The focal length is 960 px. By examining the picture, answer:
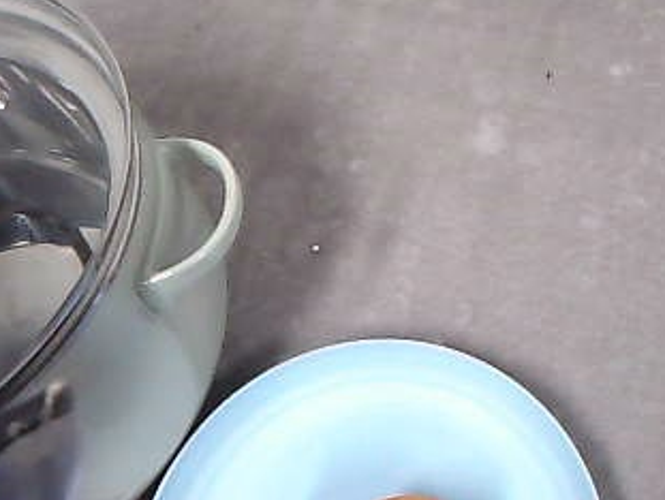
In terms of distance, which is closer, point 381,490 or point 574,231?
point 381,490

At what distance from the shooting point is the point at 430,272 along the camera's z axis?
0.495 meters

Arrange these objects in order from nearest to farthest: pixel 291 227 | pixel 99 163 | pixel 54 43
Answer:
pixel 54 43 → pixel 99 163 → pixel 291 227

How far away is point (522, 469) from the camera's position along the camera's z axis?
1.402 feet

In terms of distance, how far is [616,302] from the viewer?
0.466m

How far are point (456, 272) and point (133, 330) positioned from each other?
0.584 feet

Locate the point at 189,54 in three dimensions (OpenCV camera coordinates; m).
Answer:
(-0.088, -0.121, 0.602)

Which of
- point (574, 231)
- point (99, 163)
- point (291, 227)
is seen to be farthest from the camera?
point (291, 227)

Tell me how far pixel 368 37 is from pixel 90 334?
29.2 centimetres

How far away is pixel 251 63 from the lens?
23.24 inches

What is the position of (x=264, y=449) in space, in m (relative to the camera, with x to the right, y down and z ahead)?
(-0.031, 0.092, 0.453)

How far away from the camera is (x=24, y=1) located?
43.0 cm

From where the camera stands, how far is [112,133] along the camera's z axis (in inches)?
15.84

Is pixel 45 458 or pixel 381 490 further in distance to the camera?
pixel 381 490

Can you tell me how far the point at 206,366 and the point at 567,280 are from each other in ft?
0.595

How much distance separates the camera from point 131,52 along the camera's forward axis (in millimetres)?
612

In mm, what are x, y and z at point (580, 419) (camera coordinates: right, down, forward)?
(115, 79, 441)

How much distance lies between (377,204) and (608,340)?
144mm

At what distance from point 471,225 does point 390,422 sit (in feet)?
0.383

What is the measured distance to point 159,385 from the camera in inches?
16.23

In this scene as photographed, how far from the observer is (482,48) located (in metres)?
0.562

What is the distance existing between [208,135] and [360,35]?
0.111 meters
